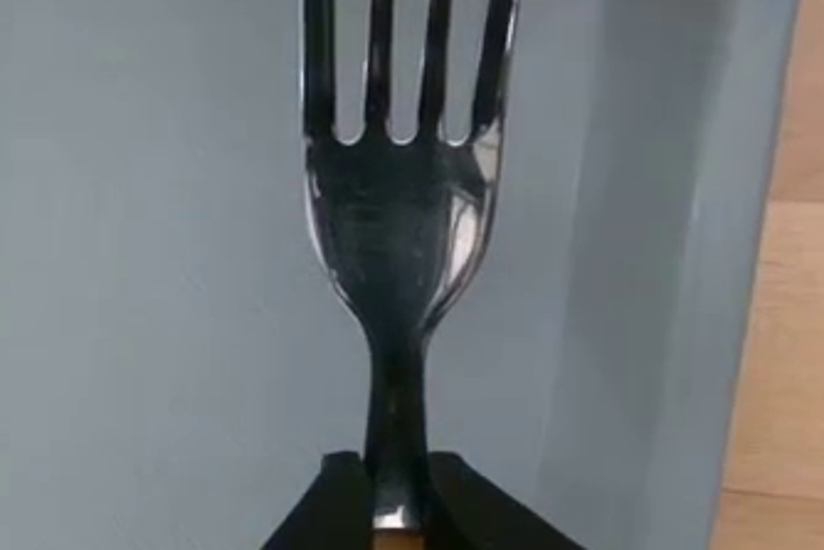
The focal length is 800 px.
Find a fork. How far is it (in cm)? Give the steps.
Pixel: (400, 191)
Edges: (309, 212), (492, 218)
Size in pixels = sqrt((492 - 309)**2 + (218 - 212)**2) = 183 px
True size ~ 2.4 cm
Depth = focal length * true size / size in pixels = 800 * 2.4 / 183 = 10.5 cm
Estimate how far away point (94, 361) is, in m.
0.14
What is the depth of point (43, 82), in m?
0.13
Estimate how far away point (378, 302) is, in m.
0.10
